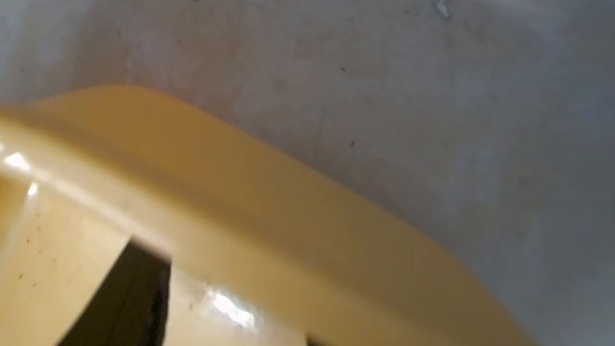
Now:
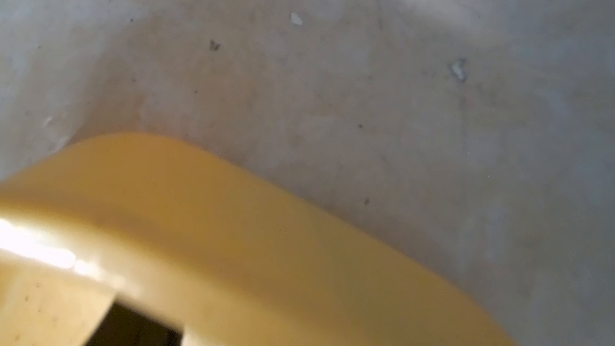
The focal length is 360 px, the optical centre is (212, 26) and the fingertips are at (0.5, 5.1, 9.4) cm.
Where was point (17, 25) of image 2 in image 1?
out of view
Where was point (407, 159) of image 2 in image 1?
[392, 100]
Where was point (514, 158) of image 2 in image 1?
[504, 94]
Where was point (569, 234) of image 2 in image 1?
[565, 172]
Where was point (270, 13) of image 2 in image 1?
out of view
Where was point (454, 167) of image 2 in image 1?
[441, 106]
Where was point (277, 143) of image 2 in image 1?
[261, 88]
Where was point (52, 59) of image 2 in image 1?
[42, 17]
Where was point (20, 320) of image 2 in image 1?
[22, 260]
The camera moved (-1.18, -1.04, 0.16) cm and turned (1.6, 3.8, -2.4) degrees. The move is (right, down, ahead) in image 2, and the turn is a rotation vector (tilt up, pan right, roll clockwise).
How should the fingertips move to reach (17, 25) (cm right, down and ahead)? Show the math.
Match in image 1: out of view, so can't triangulate
Depth by eye ~ 9.9 cm
Right of the camera = (x - centre x) * depth / focal length = (17 - 212) * 9.9 / 360 = -5.4 cm
Down from the camera = (y - centre y) * depth / focal length = (25 - 26) * 9.9 / 360 = 0.0 cm
Offset = (right, down, depth) - fingertips = (-5.4, 0.0, 9.9) - (0.5, 5.1, 9.4) = (-5.9, -5.1, 0.5) cm
Would the fingertips close on that exact spot? no
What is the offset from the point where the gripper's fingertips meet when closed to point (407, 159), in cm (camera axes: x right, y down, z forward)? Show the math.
Match in image 1: (392, 100)
Lens distortion: small
With the camera's turn undone = (392, 100) rotated by (-1.6, -3.8, 2.4) degrees = (361, 115)
Parallax in x = 361 - 407 = -46 px
Pixels from centre = 361 - 212 = 149 px
Depth = (focal length * move right - pixels from centre * move ahead) / parallax = (360 * (-1.18) - 149 * 0.16) / (-46) = (-424.8 - 23.84) / (-46) = -448.64 / (-46) = 9.8 cm
Right of the camera ~ 5.3 cm
Down from the camera ~ 3.4 cm
Offset = (right, down, depth) - fingertips = (5.3, 3.4, 9.8) - (0.5, 5.1, 9.4) = (4.8, -1.7, 0.4) cm
Would the fingertips close on that exact spot? maybe
